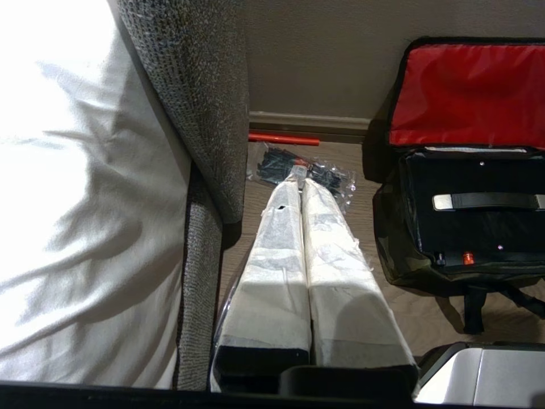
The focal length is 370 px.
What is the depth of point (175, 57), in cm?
24.6
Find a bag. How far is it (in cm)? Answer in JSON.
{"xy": [487, 211], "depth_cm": 61.4}
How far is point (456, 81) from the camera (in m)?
0.586
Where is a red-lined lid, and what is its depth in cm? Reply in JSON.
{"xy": [494, 92], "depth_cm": 59.1}
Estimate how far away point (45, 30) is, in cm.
22.1
